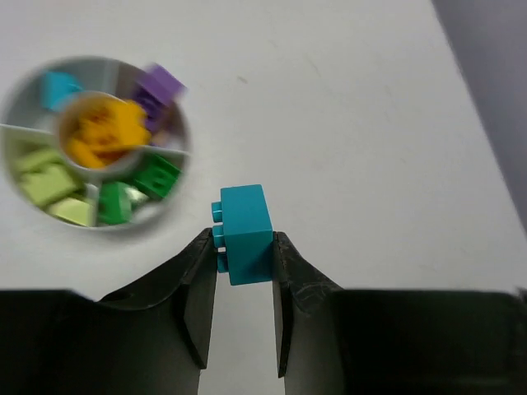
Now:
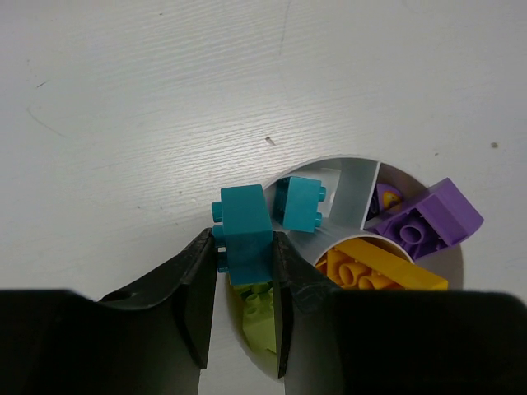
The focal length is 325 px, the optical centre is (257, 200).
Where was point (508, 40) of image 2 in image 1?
[237, 13]
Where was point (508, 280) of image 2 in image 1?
[270, 172]
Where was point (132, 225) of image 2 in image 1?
out of view
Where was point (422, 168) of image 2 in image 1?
[192, 98]
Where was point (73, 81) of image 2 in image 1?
out of view
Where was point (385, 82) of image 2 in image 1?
[153, 40]
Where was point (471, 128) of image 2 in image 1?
[223, 70]
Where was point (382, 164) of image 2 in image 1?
[117, 63]
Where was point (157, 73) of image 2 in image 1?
out of view
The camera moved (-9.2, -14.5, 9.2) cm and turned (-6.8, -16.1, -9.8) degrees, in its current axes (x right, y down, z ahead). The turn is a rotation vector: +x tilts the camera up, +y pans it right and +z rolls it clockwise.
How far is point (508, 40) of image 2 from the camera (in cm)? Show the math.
In image 1: (237, 13)
Lens distortion: small
Without the rotation = (237, 13) rotated by (6.8, 16.1, 9.8) degrees = (372, -44)
Shift in x = 372 - 508 = -136 px
Pixels from centre = 372 - 257 = 115 px
Depth = (focal length * move right - pixels from centre * move ahead) / shift = (325 * (-9.2) - 115 * 9.2) / (-136) = (-2990 - 1058) / (-136) = -4048 / (-136) = 29.8 cm
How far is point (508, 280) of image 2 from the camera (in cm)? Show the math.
In image 1: (270, 172)
Lens distortion: small
Without the rotation = (270, 172) rotated by (6.8, 16.1, 9.8) degrees = (374, 141)
Shift in y = 141 - 280 = -139 px
Pixels from centre = 141 - 200 = -59 px
Depth = (focal length * move down - pixels from centre * move ahead) / shift = (325 * (-14.5) - (-59) * 9.2) / (-139) = (-4712.5 - (-542.8)) / (-139) = -4169.7 / (-139) = 30.0 cm
